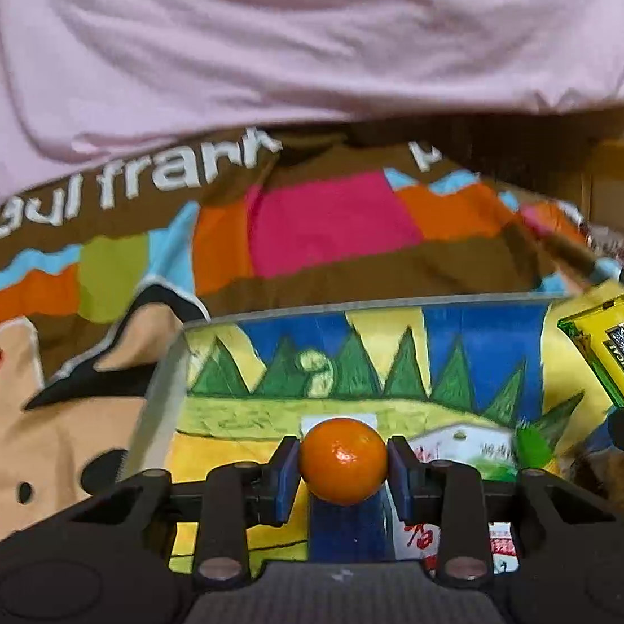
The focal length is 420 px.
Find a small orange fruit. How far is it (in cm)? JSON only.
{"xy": [342, 460], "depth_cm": 12.6}
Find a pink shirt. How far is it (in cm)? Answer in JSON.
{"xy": [319, 44], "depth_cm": 39.2}
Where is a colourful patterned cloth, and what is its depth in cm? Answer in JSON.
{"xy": [330, 225], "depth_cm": 34.7}
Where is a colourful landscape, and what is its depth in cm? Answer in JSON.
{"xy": [398, 372], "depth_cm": 28.1}
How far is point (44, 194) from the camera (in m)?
0.360
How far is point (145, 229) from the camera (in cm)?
33.4
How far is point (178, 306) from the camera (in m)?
0.304
